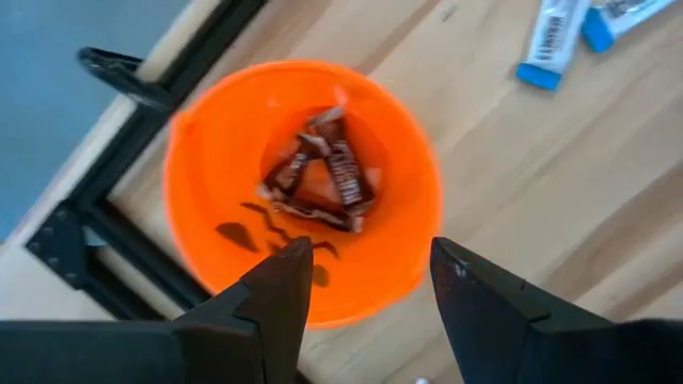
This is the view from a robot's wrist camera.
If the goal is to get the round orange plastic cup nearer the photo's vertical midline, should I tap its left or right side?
Left.

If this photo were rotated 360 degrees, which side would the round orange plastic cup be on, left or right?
Left.

